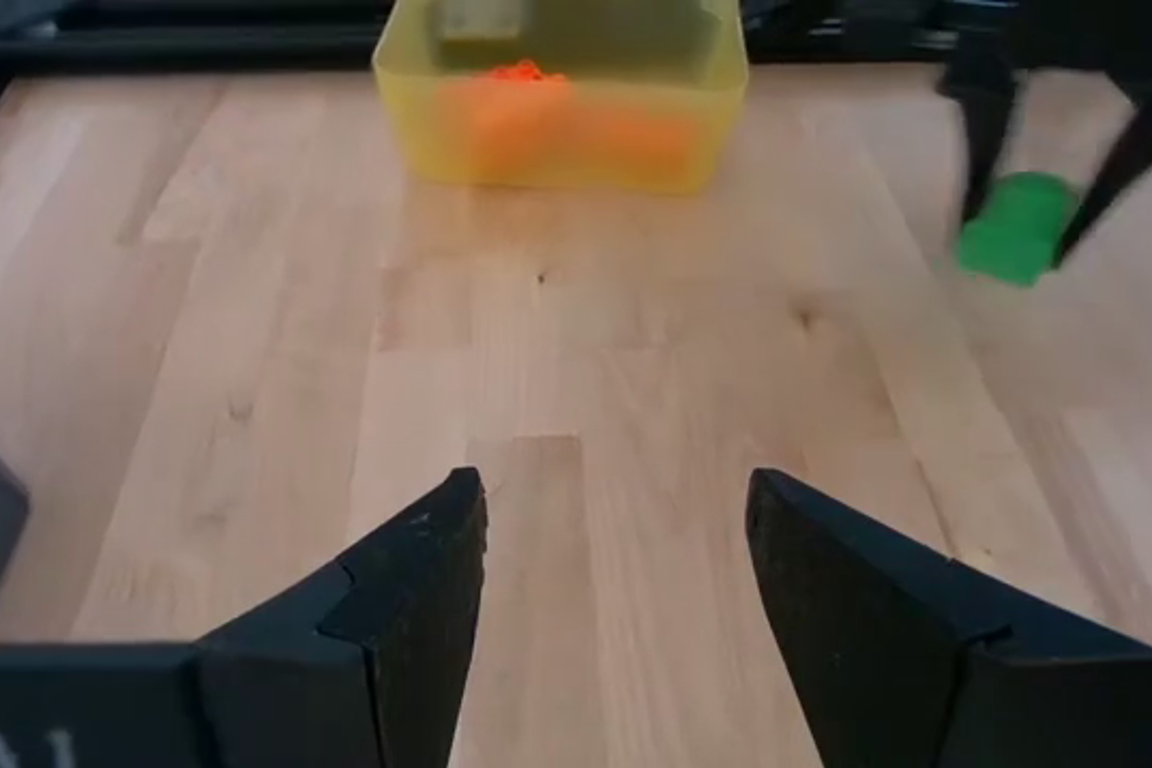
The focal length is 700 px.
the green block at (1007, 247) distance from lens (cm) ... 28.2
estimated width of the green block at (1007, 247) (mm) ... 31
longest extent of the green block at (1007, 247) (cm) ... 4.4
